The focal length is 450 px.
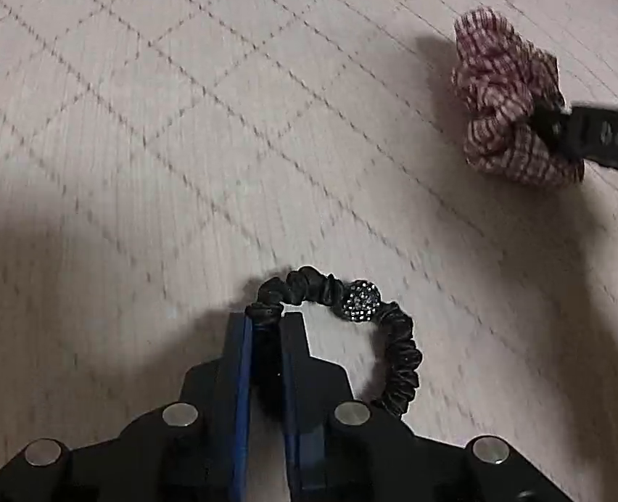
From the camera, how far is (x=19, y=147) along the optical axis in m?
0.128

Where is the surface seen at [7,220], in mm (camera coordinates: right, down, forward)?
(-96, -8, 119)

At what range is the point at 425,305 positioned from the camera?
0.504ft

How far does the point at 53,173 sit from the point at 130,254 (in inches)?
1.60

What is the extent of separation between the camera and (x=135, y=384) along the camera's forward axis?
0.115 m

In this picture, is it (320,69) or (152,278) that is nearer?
(152,278)

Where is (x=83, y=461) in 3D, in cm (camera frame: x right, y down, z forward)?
(-3.9, 3.9, 6.6)

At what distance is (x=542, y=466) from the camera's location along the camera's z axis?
0.458ft

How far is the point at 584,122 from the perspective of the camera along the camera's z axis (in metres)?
0.129

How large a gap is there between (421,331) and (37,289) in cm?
12.4

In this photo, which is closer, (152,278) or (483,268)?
(152,278)

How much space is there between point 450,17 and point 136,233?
0.223 metres

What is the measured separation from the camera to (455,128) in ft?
0.639

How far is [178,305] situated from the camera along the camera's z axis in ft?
0.419

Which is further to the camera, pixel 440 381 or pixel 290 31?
pixel 290 31

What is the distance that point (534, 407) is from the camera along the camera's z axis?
14.9 cm

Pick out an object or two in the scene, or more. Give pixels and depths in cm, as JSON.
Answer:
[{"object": "black scrunchie", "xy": [397, 344], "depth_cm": 13.9}, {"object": "sparkly bead", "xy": [358, 299], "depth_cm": 14.1}, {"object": "pink quilted sofa seat", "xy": [125, 75], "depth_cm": 15.3}]

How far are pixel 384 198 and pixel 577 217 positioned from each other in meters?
0.114
